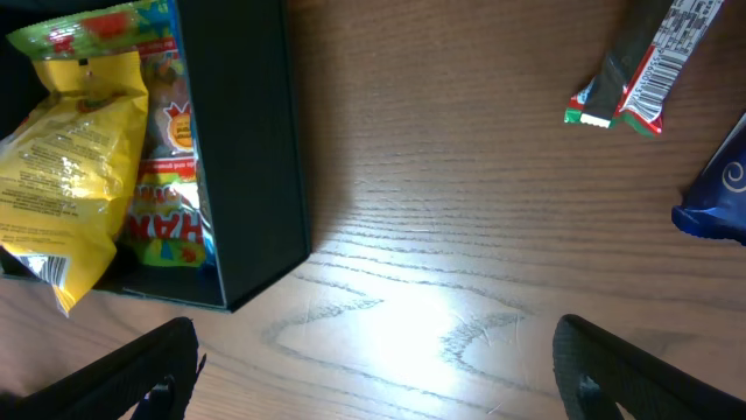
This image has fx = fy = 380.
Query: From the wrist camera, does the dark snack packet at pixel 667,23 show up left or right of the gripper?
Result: Right, that's it.
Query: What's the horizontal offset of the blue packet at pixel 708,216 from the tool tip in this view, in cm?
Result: Looks like 14.4 cm right.
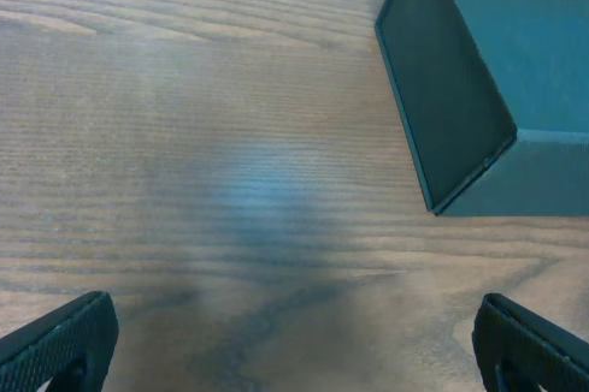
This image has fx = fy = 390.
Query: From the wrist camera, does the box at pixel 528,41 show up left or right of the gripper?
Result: Right, that's it.
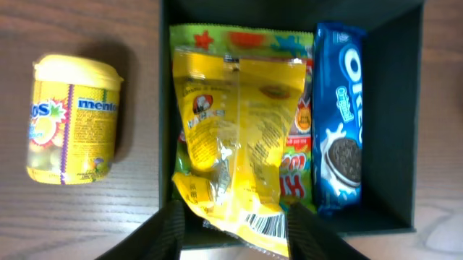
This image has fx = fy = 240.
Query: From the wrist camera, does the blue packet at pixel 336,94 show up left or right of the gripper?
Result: Right, that's it.
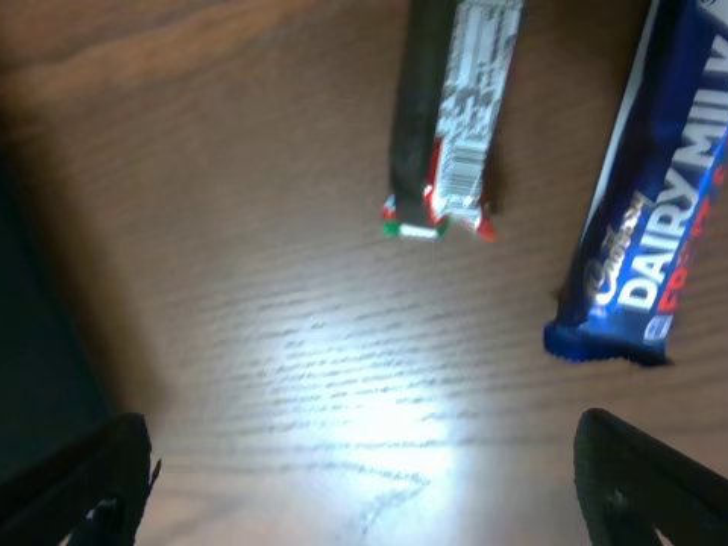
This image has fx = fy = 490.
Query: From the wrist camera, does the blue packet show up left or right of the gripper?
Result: Right, that's it.
